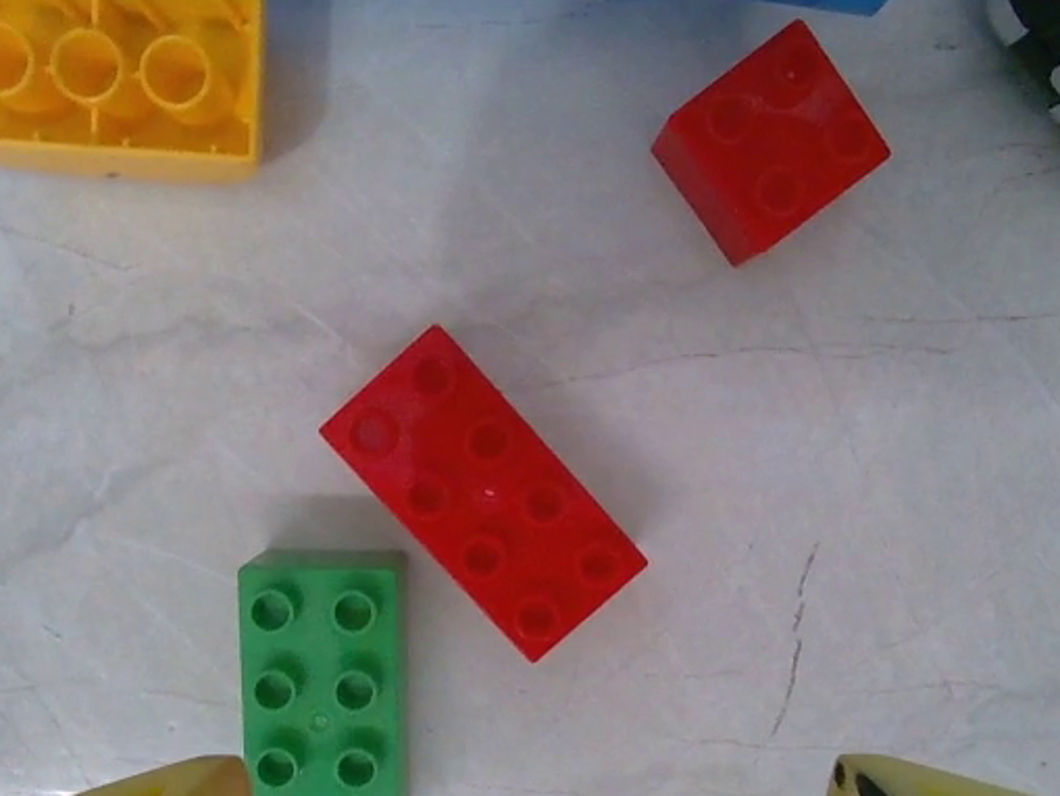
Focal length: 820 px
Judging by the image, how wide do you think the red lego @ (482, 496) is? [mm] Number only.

31

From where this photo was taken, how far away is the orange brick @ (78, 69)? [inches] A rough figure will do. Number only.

6

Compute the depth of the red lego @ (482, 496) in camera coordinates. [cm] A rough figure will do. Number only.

16

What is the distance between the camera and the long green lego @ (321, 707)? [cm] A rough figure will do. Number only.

16

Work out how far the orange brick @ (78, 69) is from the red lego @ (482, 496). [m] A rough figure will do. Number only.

0.11

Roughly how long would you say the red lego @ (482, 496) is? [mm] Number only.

63

